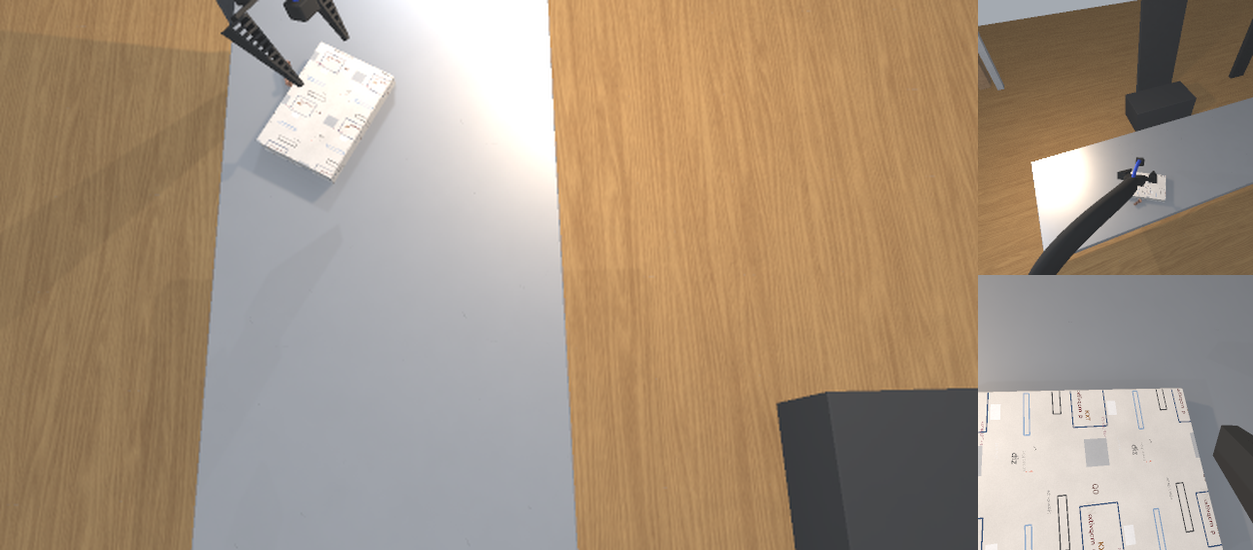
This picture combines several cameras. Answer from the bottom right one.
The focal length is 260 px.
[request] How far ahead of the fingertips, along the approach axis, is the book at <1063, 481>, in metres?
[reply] About 0.062 metres, forward only.
